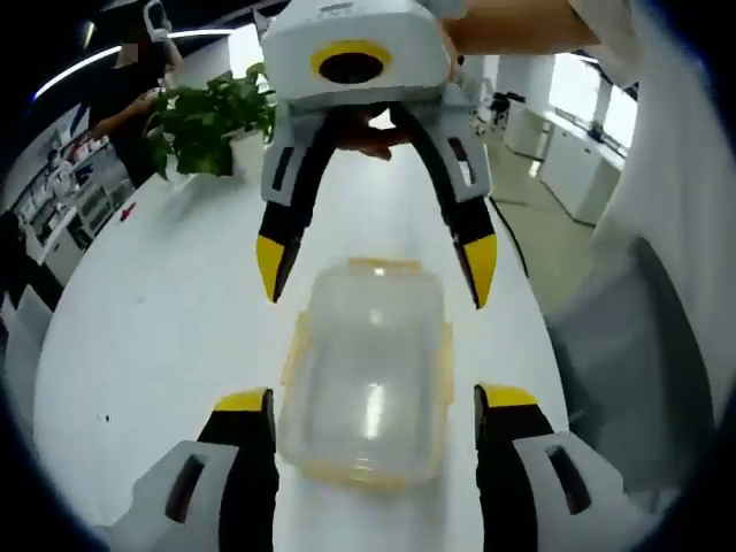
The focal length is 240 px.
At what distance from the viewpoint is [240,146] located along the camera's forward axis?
39.4 centimetres

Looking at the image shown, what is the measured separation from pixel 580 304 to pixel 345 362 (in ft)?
0.946

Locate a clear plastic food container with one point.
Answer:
(366, 366)

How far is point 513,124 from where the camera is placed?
101.58 inches

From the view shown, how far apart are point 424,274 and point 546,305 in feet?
4.682

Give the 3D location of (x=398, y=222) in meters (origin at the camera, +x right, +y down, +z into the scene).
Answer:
(0.038, -0.084, 0.372)

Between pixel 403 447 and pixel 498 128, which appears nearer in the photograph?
pixel 403 447

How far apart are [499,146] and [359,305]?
13.020 feet

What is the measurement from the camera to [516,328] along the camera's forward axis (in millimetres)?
252

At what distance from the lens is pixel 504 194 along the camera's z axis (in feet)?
6.691

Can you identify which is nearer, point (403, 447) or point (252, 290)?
point (403, 447)

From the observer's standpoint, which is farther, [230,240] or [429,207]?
[429,207]

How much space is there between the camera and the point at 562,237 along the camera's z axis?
168.7 cm

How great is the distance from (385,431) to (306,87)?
24.7 centimetres

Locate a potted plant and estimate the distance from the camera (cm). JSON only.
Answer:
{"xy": [207, 115], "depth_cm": 30.3}

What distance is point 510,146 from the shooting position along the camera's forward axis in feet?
9.324

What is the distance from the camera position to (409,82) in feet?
0.243

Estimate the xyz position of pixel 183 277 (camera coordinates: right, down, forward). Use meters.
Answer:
(-0.298, 0.002, 0.297)

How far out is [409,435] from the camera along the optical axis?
0.602 feet

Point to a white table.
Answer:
(138, 345)
